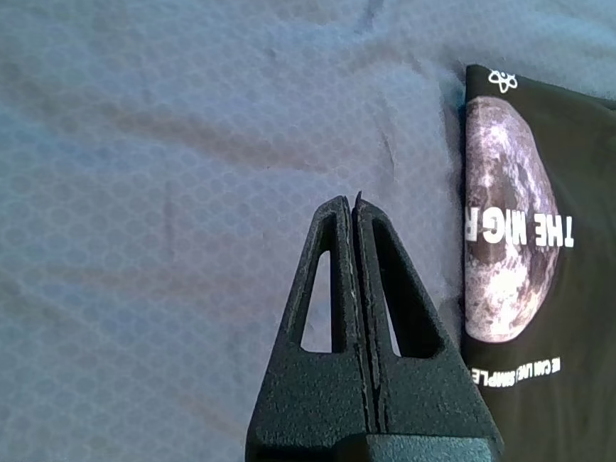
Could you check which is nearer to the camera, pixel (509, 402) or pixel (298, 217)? pixel (298, 217)
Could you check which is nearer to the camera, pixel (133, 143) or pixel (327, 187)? pixel (133, 143)
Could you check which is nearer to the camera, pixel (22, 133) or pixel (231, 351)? pixel (22, 133)
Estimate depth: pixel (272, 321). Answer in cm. 21.4
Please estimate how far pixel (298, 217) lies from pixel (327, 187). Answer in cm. 2.2
